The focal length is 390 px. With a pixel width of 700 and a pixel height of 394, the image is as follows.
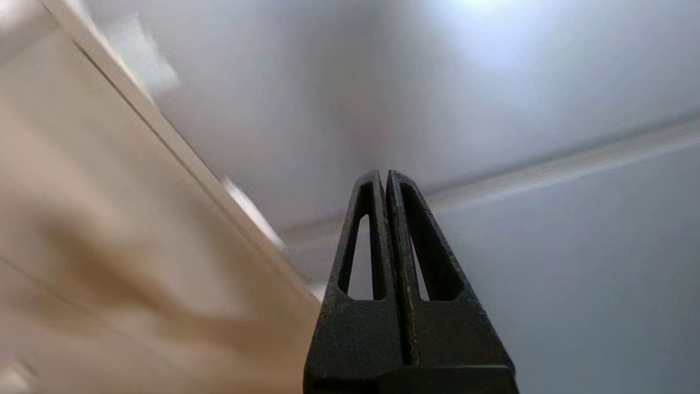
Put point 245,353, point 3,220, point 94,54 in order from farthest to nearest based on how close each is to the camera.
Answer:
point 245,353 > point 3,220 > point 94,54

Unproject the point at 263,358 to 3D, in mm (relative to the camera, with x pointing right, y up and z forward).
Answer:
(-192, -355, 856)

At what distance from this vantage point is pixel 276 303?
70.5 cm

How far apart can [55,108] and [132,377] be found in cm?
76.5

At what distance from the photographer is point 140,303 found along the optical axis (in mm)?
725

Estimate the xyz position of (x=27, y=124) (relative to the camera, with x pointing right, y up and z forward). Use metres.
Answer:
(-0.391, 0.088, 0.465)

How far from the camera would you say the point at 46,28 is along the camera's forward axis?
37.8 centimetres

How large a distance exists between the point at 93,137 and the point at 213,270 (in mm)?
276

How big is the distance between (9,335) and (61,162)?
56.4cm

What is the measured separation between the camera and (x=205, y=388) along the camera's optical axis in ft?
3.26

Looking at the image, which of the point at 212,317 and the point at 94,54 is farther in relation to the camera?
the point at 212,317

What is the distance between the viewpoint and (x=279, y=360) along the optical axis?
855 millimetres

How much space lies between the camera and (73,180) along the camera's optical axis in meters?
0.52

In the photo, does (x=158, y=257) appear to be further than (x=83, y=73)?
Yes

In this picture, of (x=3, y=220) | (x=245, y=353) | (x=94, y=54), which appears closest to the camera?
(x=94, y=54)

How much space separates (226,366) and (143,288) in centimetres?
30.5

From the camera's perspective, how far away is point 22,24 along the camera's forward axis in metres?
0.38

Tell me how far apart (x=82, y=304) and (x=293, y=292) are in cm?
41.2

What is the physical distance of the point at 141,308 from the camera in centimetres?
73.5

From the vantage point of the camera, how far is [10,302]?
0.73 metres

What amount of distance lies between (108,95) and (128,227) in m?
0.23

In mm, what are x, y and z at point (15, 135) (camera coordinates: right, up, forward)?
(-417, 77, 478)

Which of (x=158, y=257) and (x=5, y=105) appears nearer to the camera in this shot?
(x=5, y=105)
